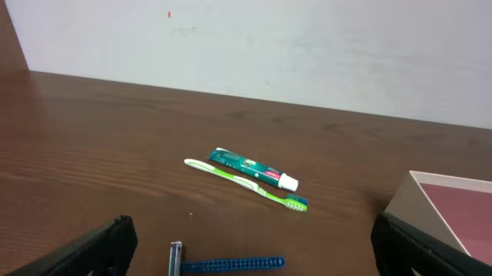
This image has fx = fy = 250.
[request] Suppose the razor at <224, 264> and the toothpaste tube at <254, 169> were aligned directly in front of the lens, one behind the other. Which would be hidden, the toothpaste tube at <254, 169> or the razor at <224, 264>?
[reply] the toothpaste tube
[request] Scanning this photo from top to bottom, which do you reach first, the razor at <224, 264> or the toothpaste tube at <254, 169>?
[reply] the toothpaste tube
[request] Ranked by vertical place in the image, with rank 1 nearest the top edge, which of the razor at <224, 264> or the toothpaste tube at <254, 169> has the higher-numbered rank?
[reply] the razor
